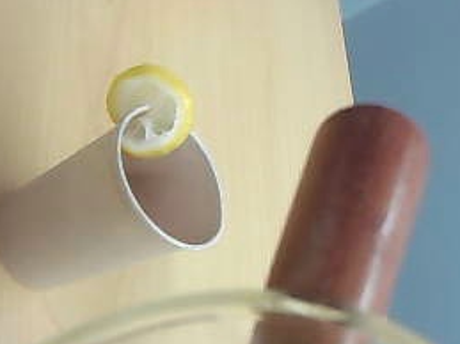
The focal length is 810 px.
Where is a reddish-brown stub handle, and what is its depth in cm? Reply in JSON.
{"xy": [343, 242], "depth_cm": 10.3}
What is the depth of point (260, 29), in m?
0.773
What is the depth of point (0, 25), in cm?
45.6
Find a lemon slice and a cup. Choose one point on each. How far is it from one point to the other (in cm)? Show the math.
Lemon slice: at (158, 130), depth ≈ 38.7 cm
Cup: at (103, 211), depth ≈ 35.6 cm
Difference across the image ≈ 4.2 cm
Depth difference = 38.7 - 35.6 = 3.1 cm
Total distance = sqrt(difference across the image^2 + depth difference^2) = sqrt(4.2^2 + 3.1^2) = 5.2 cm
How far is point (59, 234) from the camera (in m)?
0.373
